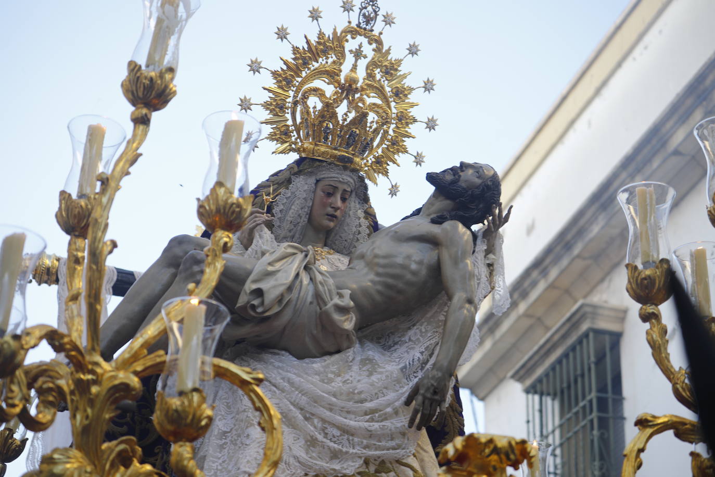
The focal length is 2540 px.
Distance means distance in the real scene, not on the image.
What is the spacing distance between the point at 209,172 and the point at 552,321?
41.8 ft

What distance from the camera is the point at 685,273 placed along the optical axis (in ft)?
27.2

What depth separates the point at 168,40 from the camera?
7.85m

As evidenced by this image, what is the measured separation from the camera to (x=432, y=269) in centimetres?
938

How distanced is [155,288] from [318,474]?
989 mm

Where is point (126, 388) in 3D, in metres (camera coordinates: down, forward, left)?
(0.41, 6.91, 0.63)

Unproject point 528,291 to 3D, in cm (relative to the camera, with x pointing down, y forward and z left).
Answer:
(42, 2009, -135)

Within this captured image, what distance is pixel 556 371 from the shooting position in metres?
19.0

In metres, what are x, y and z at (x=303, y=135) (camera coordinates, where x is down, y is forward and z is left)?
(-0.43, 10.66, 0.23)

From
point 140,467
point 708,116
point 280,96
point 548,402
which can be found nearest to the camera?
point 140,467

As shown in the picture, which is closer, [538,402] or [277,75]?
[277,75]

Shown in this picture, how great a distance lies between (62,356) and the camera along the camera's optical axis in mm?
8527

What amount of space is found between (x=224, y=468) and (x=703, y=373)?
4140mm

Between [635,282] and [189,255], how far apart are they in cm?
170

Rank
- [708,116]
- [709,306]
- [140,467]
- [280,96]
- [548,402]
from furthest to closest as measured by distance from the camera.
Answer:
[548,402] → [708,116] → [280,96] → [709,306] → [140,467]

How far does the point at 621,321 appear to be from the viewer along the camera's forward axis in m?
18.1

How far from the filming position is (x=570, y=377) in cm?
1861

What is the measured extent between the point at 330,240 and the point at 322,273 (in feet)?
4.28

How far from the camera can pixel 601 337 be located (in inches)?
711

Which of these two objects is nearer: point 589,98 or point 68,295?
point 68,295

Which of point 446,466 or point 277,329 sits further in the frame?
point 277,329

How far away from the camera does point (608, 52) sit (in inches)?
779

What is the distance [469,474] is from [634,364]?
36.0 ft
